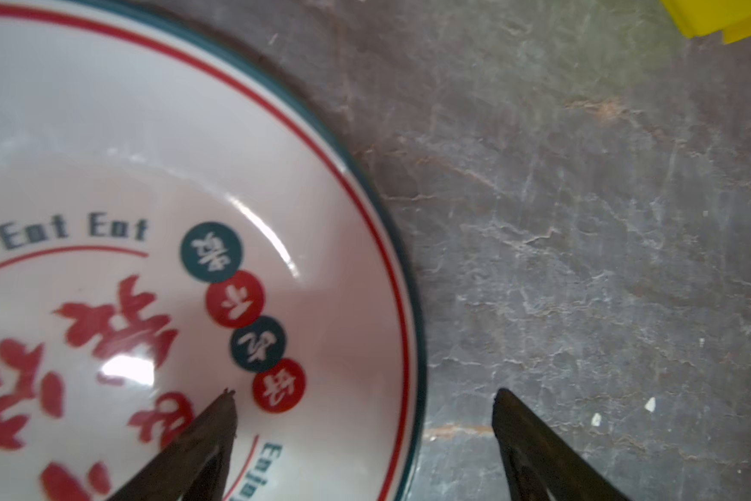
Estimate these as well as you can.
### Where would you grab the lettered plate @ (180, 260), its right or left side, to pull it out toward the nearest side edge of the image?
left

### The lettered plate @ (180, 260) sits toward which compass direction, east or west, if this photo was taken with the camera level and looking north?
west

